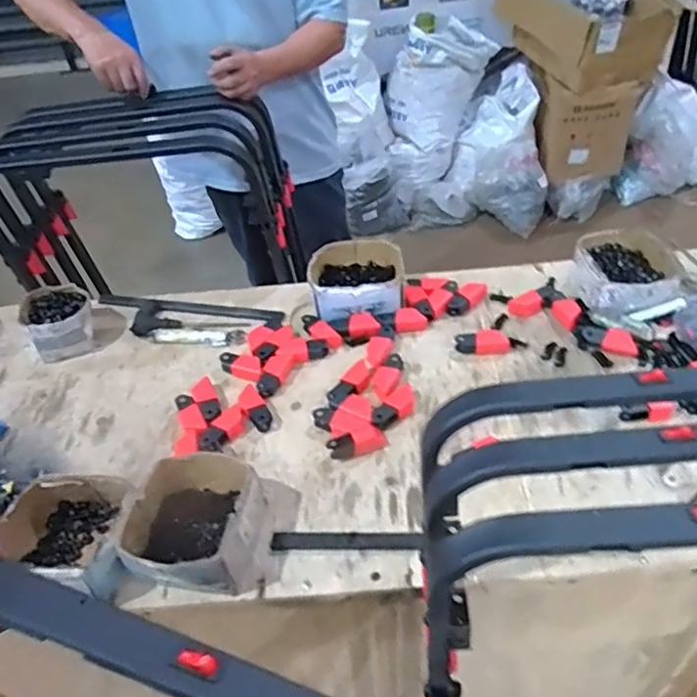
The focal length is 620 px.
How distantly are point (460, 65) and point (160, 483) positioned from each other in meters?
2.390

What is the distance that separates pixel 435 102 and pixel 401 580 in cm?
239.0

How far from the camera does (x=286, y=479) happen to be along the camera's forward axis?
0.899 metres

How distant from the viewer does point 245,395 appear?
0.996 m

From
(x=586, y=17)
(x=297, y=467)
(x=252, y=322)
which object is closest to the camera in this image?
(x=297, y=467)

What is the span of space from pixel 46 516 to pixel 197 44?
963 millimetres

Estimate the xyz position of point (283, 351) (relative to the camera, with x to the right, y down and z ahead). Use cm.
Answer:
(-10.9, 0.4, 105.1)

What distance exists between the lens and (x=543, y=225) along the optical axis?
2783 mm

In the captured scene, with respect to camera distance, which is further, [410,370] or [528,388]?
[410,370]

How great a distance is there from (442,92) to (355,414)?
217.7cm

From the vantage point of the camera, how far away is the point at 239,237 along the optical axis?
5.393 feet

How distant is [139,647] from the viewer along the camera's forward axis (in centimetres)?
38.2

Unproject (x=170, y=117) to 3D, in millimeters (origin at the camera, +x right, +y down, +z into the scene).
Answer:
(-317, -414, 1114)

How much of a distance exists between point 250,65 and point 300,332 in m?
0.501

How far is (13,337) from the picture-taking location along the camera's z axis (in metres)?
1.182

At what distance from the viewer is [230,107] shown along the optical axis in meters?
1.112

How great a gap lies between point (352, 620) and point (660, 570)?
0.409m

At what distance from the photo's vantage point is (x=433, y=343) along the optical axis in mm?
1064

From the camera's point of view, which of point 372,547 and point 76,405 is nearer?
point 372,547

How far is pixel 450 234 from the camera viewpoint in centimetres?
267.3

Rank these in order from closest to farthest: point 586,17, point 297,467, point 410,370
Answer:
point 297,467 < point 410,370 < point 586,17

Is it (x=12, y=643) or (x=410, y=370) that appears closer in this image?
(x=410, y=370)

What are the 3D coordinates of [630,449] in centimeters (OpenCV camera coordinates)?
(22.5, 8.0, 49.0)
